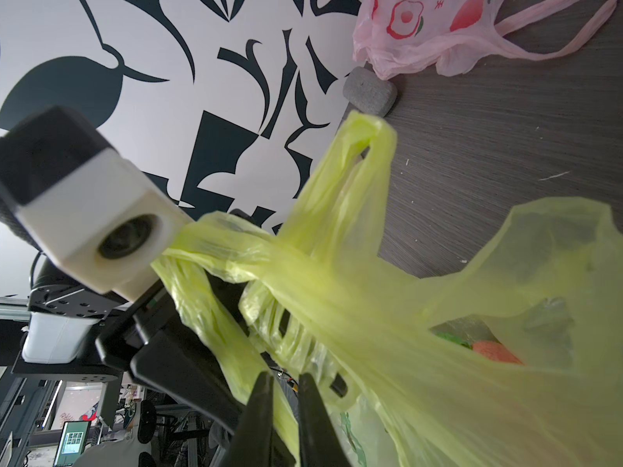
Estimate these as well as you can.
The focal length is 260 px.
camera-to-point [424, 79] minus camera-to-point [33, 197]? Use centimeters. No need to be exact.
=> Depth difference is 37 centimeters.
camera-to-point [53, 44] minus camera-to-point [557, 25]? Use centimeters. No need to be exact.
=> Depth difference is 11 centimeters.
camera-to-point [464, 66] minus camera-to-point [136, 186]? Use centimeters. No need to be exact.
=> Depth difference is 30 centimeters.
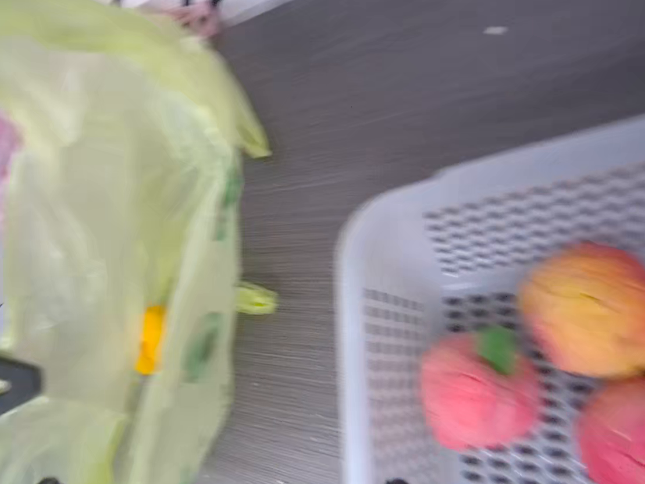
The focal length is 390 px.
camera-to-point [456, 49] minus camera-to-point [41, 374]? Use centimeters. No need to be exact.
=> Depth difference is 20 centimeters.
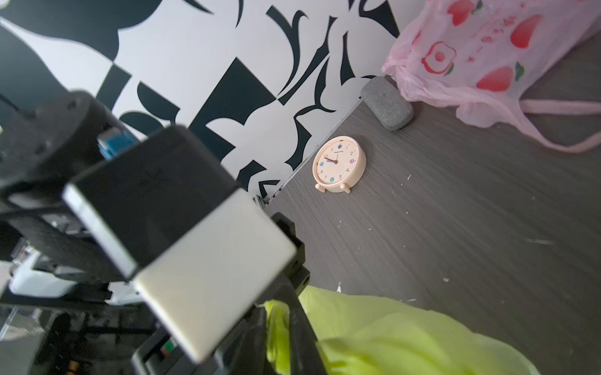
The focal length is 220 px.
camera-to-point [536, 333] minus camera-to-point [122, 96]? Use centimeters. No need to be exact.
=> Depth difference is -15 centimeters.
